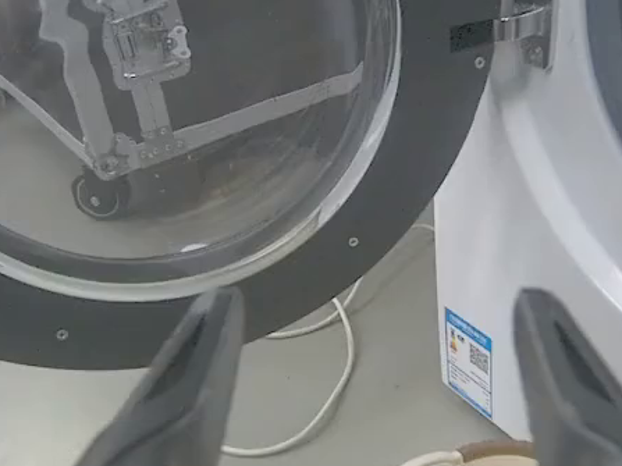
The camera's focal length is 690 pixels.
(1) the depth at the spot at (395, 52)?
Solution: 37.4 cm
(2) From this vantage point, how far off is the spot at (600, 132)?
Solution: 46.3 cm
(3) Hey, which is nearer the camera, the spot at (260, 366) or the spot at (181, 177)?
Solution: the spot at (181, 177)
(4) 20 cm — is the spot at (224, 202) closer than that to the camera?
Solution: no
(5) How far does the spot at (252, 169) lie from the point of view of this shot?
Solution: 39.6 cm
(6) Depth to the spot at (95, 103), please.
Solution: 36.6 cm
